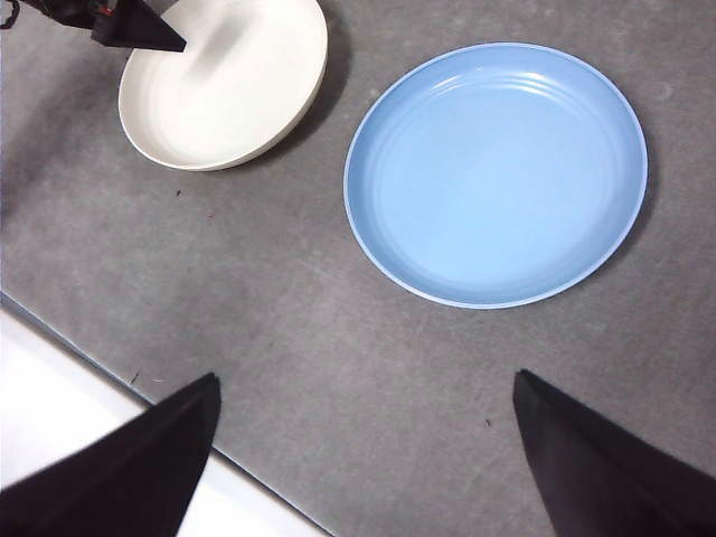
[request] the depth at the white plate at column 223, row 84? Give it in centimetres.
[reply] Around 45.6 cm.
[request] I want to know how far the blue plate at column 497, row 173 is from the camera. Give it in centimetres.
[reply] 36.5 cm.
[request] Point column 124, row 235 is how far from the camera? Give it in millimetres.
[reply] 440 mm, roughly.
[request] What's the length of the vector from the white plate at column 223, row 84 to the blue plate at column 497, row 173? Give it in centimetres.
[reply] Somewhere around 26.0 cm.
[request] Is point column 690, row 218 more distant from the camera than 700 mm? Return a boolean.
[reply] False
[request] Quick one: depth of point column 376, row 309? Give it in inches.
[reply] It's roughly 14.1 in from the lens.
